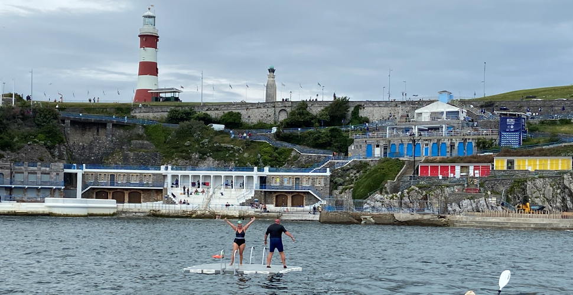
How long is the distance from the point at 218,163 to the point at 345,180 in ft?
50.3

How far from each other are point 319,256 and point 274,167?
4352 cm

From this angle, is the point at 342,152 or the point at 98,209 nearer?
the point at 98,209

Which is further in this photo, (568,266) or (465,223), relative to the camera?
(465,223)

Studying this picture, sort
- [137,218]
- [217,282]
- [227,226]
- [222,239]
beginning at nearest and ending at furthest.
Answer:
[217,282] < [222,239] < [227,226] < [137,218]

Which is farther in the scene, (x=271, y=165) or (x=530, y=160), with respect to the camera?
(x=271, y=165)

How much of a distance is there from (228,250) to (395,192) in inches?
1133

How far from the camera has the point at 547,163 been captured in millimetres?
62156

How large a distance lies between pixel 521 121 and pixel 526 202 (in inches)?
630

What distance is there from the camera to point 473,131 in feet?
239

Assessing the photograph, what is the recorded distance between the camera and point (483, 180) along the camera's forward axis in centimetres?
5997

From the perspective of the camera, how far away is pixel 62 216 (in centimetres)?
6156

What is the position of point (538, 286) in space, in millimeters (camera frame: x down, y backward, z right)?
(4742, -25484, 8587)

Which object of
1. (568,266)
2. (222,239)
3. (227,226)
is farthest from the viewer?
(227,226)

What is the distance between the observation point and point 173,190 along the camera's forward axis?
7188 centimetres

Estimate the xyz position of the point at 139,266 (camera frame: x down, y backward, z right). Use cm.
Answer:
(465, -2908, -571)

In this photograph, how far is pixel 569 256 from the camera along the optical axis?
34062 mm

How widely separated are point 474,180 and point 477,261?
28.9 metres

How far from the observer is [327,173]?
69500mm

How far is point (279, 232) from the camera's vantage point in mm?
25672

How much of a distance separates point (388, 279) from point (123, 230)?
80.3 feet

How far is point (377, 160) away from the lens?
7025 cm

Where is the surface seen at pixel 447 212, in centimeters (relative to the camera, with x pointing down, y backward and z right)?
(498, -5753, 1239)
